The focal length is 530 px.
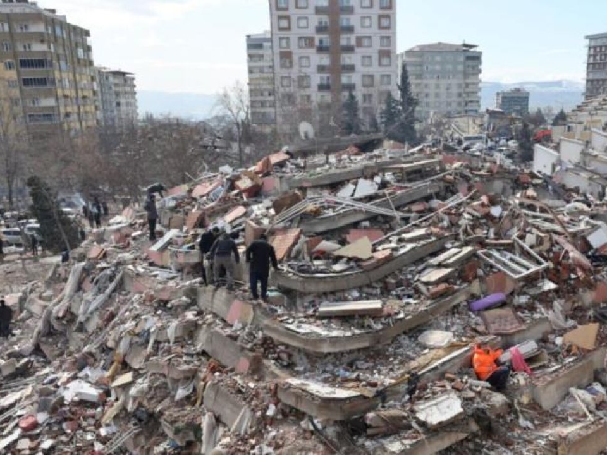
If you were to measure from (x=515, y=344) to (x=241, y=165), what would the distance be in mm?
24876

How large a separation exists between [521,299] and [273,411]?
4591 mm

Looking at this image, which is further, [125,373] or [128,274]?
[128,274]

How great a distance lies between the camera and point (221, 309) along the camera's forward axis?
8.72 meters

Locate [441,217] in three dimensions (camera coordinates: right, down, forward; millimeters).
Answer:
(2682, -203, 10086)

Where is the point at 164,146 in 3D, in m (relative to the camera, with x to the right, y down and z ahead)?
(-7.30, -4.26, 28.39)

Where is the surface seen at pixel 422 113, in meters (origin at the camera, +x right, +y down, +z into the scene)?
(15.63, -14.96, 68.28)

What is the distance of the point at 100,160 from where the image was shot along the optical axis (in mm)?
30750

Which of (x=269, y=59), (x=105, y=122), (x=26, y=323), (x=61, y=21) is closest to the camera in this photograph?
(x=26, y=323)

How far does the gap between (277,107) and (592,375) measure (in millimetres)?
37138

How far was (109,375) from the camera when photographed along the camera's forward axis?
8.93 meters

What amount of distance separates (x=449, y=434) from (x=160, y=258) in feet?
24.3

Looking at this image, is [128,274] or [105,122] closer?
[128,274]

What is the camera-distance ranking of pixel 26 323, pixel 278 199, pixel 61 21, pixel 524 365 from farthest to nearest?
pixel 61 21 → pixel 26 323 → pixel 278 199 → pixel 524 365

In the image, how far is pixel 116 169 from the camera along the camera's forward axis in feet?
96.9

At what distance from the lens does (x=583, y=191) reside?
18176mm

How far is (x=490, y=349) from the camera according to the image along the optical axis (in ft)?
24.0

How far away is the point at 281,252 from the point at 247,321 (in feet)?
4.80

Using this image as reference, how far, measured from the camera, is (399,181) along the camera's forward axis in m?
12.1

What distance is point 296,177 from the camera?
40.4 feet

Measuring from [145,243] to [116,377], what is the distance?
4.59m

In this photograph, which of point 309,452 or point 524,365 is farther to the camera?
point 524,365

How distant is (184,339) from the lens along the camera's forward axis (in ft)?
28.3
